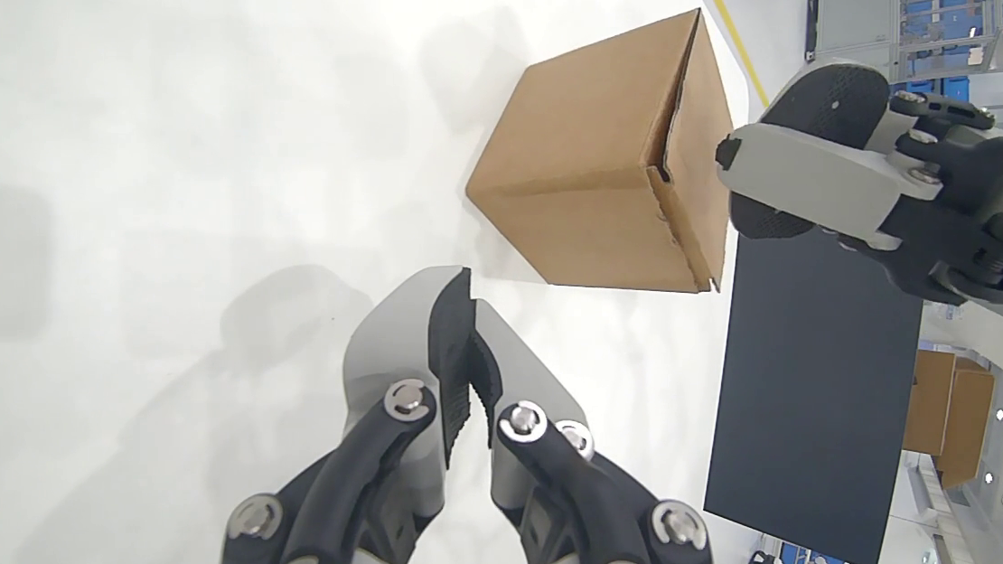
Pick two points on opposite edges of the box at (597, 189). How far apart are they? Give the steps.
Actual size ≈ 10.7 cm
Opposite edges: (594, 285), (603, 40)
Size in pixels = √((603 − 594)² + (285 − 40)²) = 245 px
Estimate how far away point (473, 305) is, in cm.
11.3
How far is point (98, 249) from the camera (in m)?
0.10
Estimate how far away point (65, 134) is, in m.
0.09
